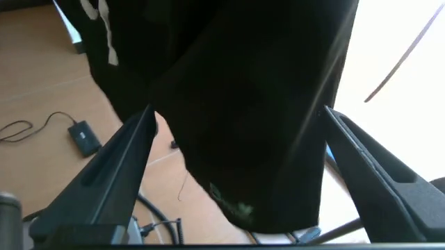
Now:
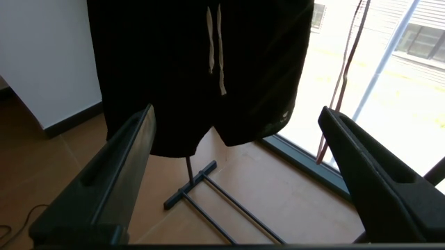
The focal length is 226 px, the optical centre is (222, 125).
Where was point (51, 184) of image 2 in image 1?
[73, 97]
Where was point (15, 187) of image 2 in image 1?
[41, 92]
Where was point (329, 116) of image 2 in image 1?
on the gripper
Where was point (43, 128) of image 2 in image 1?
[72, 41]
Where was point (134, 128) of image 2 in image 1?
on the gripper
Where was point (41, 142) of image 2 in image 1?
[70, 56]
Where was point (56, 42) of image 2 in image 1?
out of view
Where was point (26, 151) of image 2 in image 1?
[55, 60]
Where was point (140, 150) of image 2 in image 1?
on the gripper
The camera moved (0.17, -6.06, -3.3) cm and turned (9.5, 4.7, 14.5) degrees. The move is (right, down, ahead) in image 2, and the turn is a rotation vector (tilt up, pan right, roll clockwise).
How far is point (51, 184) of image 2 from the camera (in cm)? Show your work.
Same point in image 1: (73, 97)
Lens distortion: small
With the camera's turn undone = (73, 97) rotated by (-9.5, -4.7, -14.5) degrees = (46, 177)
Parallax in y = 177 − 184 = -7 px, too small to triangulate
Depth by eye ≈ 138.7 cm
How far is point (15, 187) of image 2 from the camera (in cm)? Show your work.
Same point in image 1: (41, 92)
Lens distortion: too large to triangulate
Depth by eye ≈ 137.7 cm
